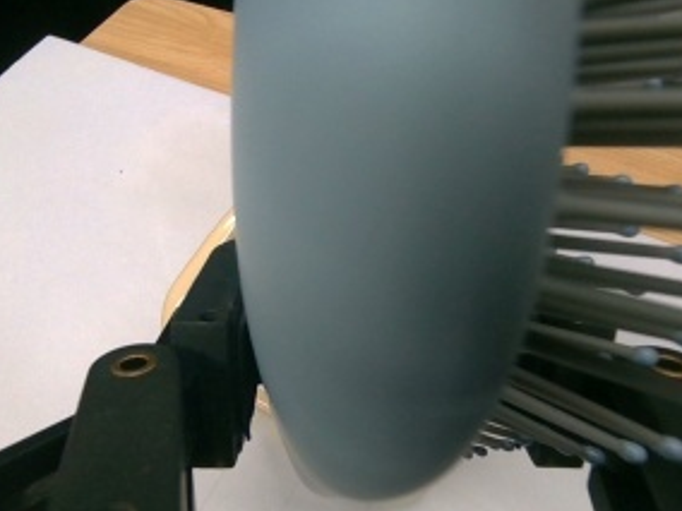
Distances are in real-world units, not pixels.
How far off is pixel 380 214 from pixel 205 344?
1.58 inches

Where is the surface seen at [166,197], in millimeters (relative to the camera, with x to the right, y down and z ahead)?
(-105, -35, 311)

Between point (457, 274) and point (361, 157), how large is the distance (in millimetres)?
16

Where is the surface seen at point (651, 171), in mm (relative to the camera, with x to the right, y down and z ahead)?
(176, -48, 299)

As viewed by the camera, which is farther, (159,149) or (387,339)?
(159,149)

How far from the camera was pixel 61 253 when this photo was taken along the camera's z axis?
29.9 centimetres

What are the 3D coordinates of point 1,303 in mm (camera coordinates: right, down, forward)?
(-190, 27, 285)

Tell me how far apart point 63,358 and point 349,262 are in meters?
0.256

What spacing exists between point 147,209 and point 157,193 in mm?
13

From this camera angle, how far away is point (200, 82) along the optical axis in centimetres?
39.5

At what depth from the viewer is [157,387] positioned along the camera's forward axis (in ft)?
0.223

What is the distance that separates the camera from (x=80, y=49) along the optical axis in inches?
15.98

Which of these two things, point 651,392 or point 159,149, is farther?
point 159,149

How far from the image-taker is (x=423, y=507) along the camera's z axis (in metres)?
0.206

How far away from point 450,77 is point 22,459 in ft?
0.218

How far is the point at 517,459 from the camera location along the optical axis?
211 millimetres

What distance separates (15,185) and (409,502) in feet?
1.004

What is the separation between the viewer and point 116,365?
0.072m

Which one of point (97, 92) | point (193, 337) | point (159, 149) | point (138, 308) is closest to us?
point (193, 337)

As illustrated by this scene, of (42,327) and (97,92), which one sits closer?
(42,327)

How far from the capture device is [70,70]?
392 mm

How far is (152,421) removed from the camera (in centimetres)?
6.2

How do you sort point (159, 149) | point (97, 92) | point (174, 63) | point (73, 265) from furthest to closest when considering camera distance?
point (174, 63) > point (97, 92) > point (159, 149) > point (73, 265)
